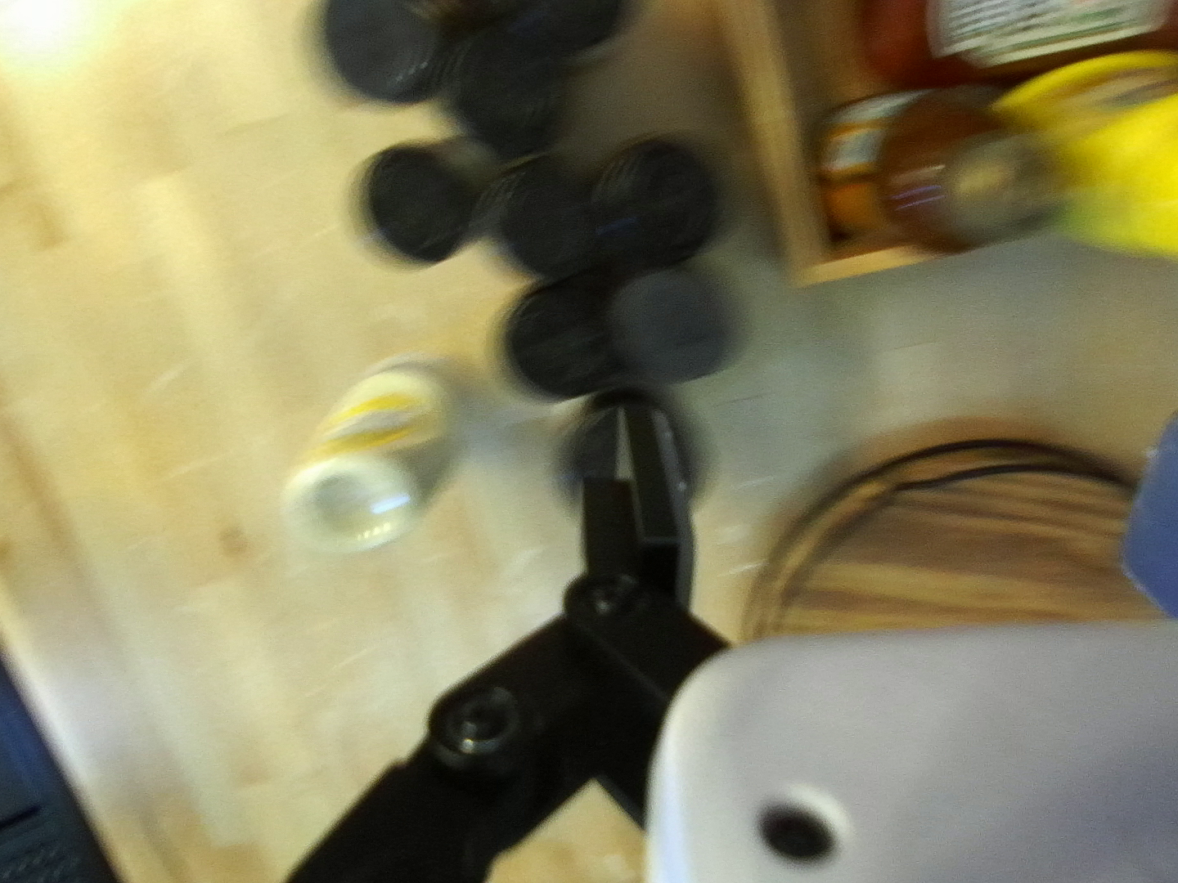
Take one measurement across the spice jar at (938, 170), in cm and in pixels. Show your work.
Real size: about 5.5 cm
Edges: (930, 91), (947, 251)
Size in pixels = sqrt((947 - 930)^2 + (251 - 91)^2) = 161 px
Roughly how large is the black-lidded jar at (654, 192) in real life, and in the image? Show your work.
Real size: about 4.5 cm
Edges: (642, 140), (671, 265)
Size in pixels = sqrt((671 - 642)^2 + (265 - 140)^2) = 128 px
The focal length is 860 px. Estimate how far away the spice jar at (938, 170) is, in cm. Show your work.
Depth = focal length * real size / size in pixels = 860 * 5.5 / 161 = 29.4 cm
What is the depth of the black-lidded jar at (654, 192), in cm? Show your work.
Depth = focal length * real size / size in pixels = 860 * 4.5 / 128 = 30.2 cm
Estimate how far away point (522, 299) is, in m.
0.323
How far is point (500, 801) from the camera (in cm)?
9.2
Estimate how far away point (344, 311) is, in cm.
43.4
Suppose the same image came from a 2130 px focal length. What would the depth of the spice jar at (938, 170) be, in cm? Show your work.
Depth = focal length * real size / size in pixels = 2130 * 5.5 / 161 = 72.8 cm
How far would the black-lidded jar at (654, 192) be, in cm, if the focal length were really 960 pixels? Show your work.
Depth = focal length * real size / size in pixels = 960 * 4.5 / 128 = 33.8 cm
